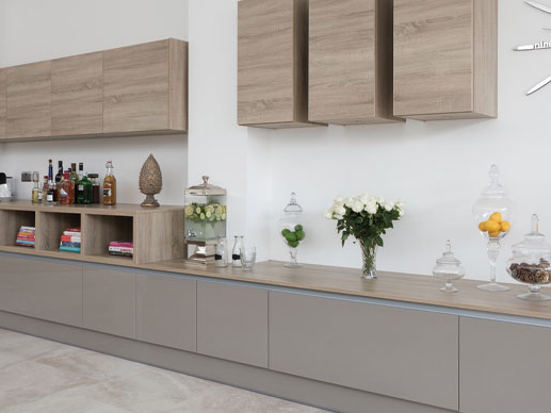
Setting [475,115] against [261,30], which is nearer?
[475,115]

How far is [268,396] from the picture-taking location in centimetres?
325

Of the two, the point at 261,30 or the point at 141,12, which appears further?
the point at 141,12

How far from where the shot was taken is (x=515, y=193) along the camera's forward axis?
3061 millimetres

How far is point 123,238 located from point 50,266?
520 millimetres

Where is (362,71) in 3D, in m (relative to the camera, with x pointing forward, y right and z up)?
(3.16, 0.45, 0.70)

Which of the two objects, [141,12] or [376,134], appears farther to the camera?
[141,12]

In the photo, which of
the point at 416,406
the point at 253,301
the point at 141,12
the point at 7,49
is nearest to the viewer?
the point at 416,406

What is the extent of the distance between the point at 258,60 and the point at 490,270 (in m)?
1.75

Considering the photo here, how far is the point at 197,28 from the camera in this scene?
4.04m

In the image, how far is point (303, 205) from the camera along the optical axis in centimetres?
385

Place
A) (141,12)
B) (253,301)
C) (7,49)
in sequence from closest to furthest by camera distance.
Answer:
(253,301)
(141,12)
(7,49)

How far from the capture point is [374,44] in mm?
3122

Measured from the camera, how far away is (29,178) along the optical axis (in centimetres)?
554

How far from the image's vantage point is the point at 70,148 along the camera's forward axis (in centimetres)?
519

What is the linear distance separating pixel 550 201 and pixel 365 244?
942 mm

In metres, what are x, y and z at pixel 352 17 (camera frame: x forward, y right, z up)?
(3.20, 0.40, 0.99)

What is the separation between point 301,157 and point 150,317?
1350 millimetres

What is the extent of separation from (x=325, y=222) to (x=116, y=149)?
197 cm

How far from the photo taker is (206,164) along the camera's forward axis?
158 inches

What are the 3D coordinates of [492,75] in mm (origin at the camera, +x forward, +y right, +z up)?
(3040, 1089, 659)

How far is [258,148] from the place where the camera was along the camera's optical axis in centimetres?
390

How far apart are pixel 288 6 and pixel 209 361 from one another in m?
2.07
